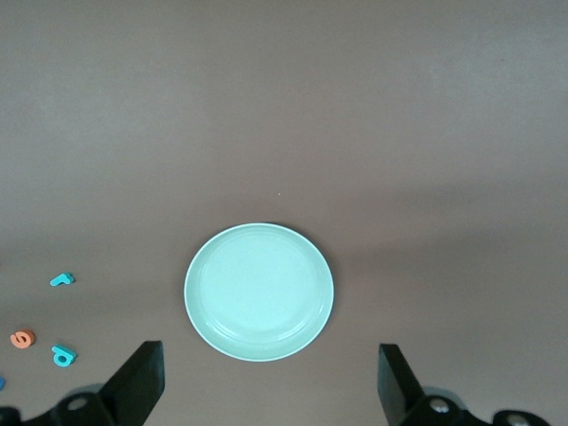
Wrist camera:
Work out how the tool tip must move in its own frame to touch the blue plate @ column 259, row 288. left by 1.6 inches, down by 3.0 inches, forward by 13.2 inches
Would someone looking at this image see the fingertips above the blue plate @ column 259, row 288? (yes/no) no
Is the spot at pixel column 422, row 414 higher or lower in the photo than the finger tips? lower
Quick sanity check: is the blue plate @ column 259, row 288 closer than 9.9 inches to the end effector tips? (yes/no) no
